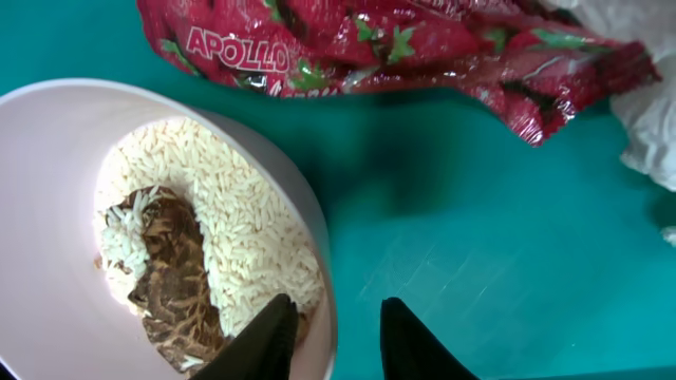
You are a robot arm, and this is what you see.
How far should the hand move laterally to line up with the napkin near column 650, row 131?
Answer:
right: 69 mm
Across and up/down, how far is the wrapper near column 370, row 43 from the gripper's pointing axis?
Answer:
right: 8 mm / up: 68 mm
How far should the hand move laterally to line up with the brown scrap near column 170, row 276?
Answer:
left: 58 mm
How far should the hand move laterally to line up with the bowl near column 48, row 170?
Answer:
left: 101 mm
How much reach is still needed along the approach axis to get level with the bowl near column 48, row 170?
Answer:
about 38 mm
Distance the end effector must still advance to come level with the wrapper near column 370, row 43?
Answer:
about 21 mm
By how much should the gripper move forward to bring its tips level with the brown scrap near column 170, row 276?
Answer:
about 24 mm
